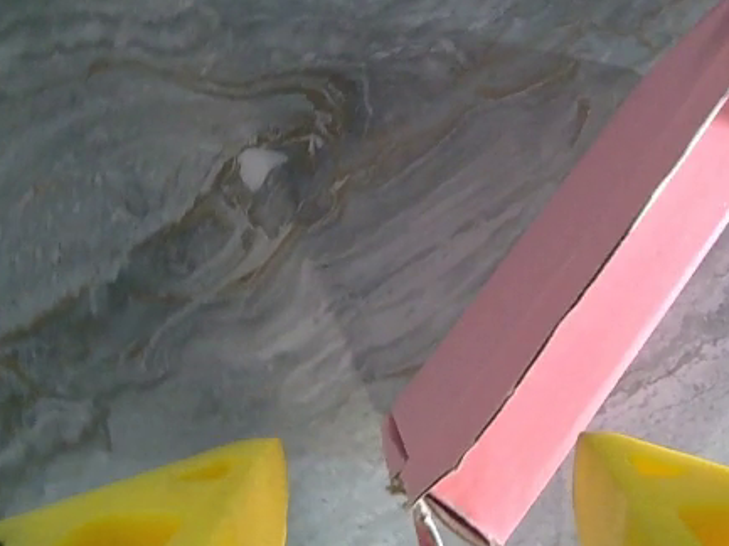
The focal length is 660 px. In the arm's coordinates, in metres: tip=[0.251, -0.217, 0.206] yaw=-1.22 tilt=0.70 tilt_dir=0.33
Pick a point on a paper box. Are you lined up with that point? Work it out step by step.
Paper box: pixel (482, 428)
Going straight down, the gripper lands at: (423, 439)
Error right in the picture ≈ 0.013 m
Error up in the picture ≈ 0.004 m
Picture right, in the arm's axes = (cos(yaw), sin(yaw)) = (cos(-1.22), sin(-1.22)) = (0.344, -0.939)
Picture up, in the arm's axes = (-sin(yaw), cos(yaw)) = (0.939, 0.344)
Move = error right · picture right + error up · picture up = 0.013 · (0.344, -0.939) + 0.004 · (0.939, 0.344) = (0.008, -0.011) m
Goal = tip + move = (0.251, -0.217) + (0.008, -0.011) = (0.259, -0.228) m
Distance to move = √(0.008² + (-0.011)²) = 0.014 m
Lined up (within 0.02 m)? 0.014 < 0.02, so yes
